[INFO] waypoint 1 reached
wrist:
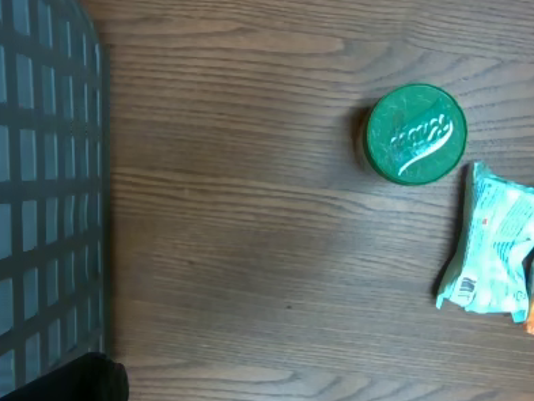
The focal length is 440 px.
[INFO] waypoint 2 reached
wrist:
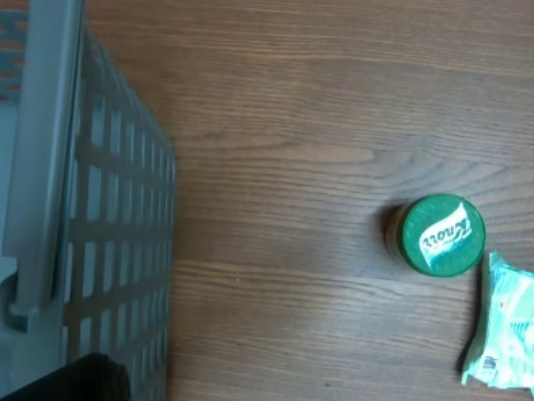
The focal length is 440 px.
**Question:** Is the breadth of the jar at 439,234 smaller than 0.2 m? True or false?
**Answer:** True.

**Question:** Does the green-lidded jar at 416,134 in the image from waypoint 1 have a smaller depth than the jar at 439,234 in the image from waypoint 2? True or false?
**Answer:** True.

